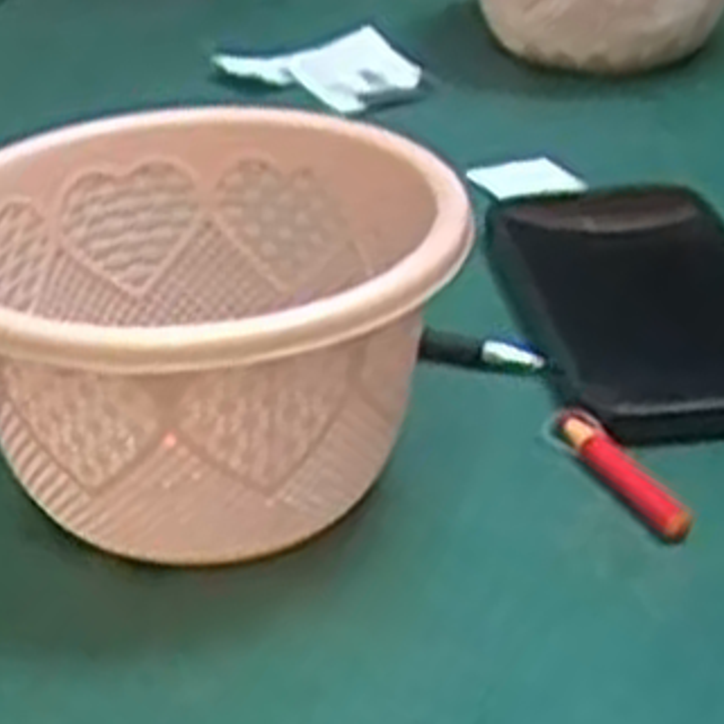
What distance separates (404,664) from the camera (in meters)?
0.410

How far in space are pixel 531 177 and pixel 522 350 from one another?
0.159 m

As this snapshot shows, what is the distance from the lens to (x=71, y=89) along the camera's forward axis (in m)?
0.743

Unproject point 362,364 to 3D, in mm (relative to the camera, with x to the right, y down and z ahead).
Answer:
(0, 1, 412)

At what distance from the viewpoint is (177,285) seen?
0.515 meters

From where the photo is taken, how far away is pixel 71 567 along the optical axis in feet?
1.451

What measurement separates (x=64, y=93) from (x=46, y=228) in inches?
10.62

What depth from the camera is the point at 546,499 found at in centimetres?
47.2

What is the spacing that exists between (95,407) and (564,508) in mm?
141

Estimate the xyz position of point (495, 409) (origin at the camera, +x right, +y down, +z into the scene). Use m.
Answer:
(0.040, 0.014, 0.512)

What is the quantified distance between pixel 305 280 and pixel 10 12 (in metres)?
0.402

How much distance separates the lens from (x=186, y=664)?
1.353ft

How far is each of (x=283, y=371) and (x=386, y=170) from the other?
0.100m

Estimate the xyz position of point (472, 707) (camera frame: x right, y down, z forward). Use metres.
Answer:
(0.026, 0.081, 0.395)

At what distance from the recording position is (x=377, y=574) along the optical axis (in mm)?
443

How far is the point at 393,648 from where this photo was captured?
417mm

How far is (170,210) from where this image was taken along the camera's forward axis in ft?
1.651
